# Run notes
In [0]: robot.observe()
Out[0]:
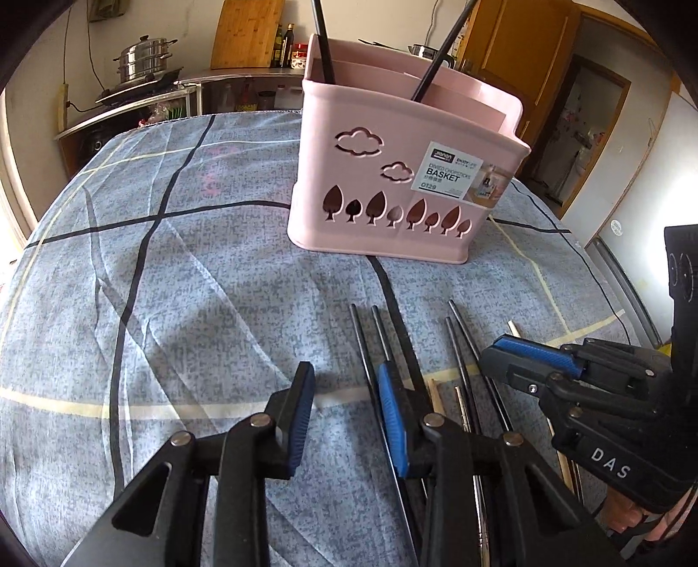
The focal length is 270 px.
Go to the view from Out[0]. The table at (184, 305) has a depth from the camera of 131 mm.
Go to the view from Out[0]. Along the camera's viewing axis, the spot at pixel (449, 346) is 150 mm out.
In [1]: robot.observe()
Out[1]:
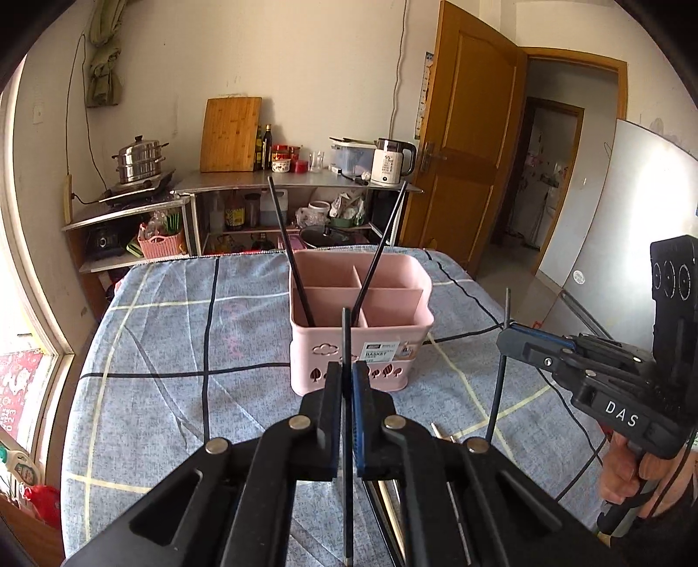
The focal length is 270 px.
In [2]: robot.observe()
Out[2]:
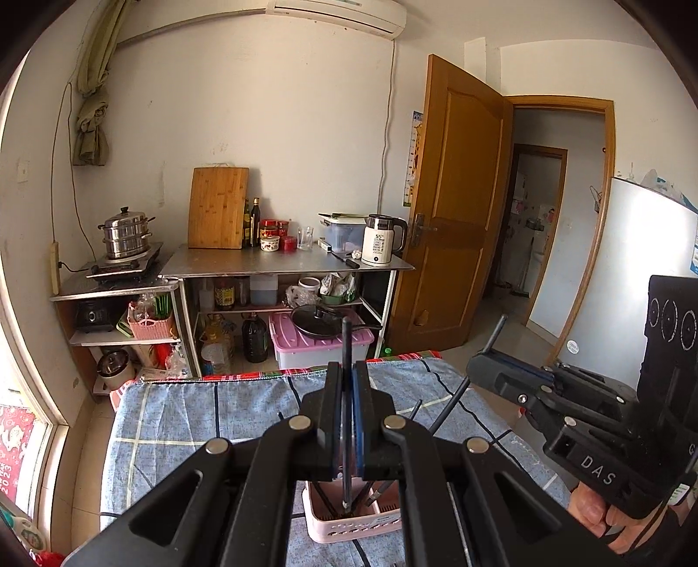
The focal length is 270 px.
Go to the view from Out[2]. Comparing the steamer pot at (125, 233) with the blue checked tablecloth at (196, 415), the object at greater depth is the steamer pot.
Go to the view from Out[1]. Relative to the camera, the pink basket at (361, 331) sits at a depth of 251 mm.
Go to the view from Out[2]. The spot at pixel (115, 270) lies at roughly 816 mm from the camera.
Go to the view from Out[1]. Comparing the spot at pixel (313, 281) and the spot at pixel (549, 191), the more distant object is the spot at pixel (549, 191).
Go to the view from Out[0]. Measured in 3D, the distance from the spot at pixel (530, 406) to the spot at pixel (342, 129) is 199 mm.
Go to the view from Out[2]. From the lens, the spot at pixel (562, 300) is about 2082 mm away.
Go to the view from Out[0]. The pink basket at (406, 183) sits 147 mm from the camera.
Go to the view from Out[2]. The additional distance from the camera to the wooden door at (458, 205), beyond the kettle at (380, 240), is 196 mm.
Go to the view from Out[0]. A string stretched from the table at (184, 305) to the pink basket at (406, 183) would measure 147 mm.
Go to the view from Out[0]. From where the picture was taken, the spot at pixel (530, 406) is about 134 mm away.
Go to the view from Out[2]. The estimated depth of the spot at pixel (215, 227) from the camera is 1262 mm.
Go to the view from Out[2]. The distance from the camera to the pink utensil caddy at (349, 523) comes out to 224 mm.
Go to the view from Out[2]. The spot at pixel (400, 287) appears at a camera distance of 1525 mm.
